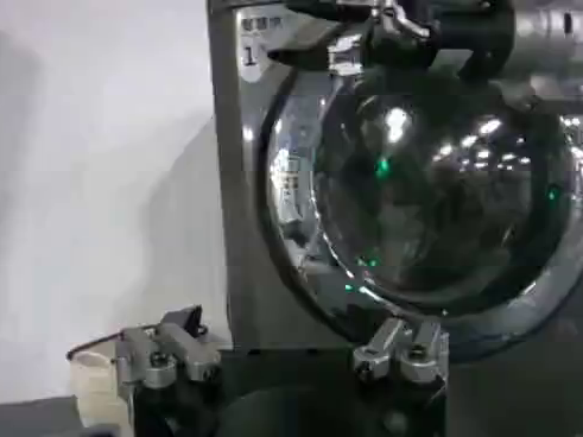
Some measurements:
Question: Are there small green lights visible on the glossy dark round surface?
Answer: Yes, there are.

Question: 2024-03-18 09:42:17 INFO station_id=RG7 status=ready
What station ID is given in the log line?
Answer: RG7

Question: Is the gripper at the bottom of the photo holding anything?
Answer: It doesn't appear to be holding anything between its fingers.

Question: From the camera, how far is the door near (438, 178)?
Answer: 701 mm

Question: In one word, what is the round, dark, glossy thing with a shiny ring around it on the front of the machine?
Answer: Door

